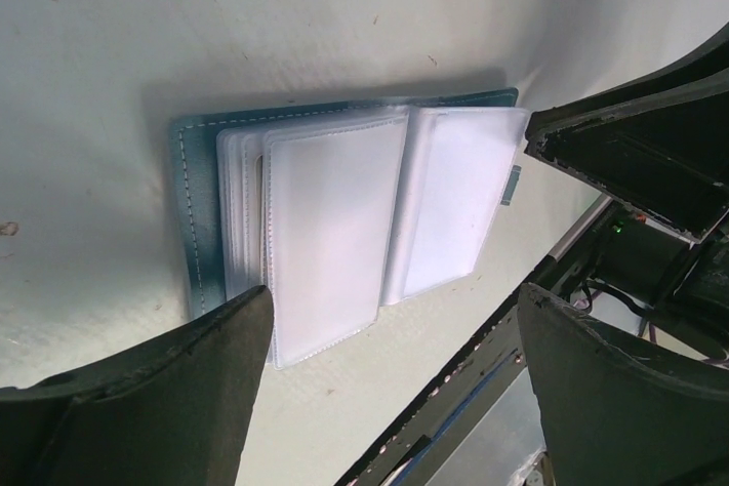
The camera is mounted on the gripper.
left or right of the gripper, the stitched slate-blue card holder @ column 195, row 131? left
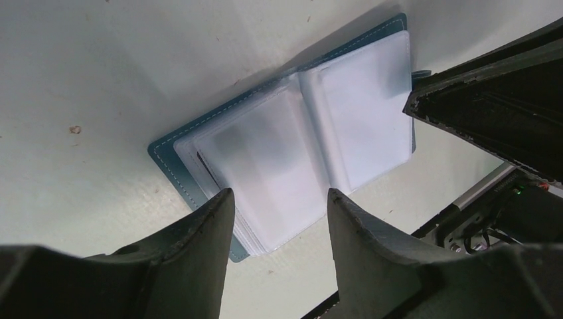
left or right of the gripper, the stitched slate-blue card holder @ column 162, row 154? left
